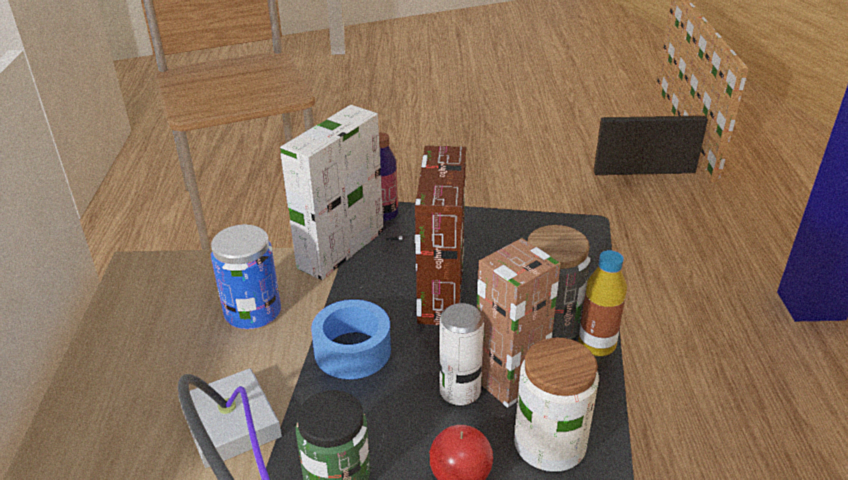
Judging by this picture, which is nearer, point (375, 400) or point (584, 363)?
point (584, 363)

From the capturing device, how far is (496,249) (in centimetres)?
126.5

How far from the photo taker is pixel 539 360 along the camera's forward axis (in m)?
0.86

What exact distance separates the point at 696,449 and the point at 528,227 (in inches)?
34.86

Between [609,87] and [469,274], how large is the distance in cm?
246.7

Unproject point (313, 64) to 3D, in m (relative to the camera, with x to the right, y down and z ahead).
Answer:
(-0.524, -0.832, 3.675)

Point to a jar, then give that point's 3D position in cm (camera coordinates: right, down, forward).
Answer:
(246, 276), at (-24.1, 5.0, 105.5)

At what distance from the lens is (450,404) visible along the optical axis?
3.279 feet

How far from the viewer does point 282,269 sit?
1.23 m

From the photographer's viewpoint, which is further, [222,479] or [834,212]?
[834,212]

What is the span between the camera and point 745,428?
6.235 ft

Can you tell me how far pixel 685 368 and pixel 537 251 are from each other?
1309mm

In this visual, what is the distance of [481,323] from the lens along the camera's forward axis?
0.93 meters

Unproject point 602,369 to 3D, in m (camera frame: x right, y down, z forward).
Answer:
(0.241, 0.175, 1.047)

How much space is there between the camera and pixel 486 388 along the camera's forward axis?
1.02 meters

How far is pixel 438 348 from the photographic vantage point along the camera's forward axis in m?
1.08

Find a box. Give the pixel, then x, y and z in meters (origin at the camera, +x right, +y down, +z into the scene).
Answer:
[333, 190], at (-0.134, -0.073, 1.149)

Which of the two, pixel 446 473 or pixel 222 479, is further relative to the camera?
pixel 446 473

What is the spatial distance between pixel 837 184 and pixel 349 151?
1.42 metres
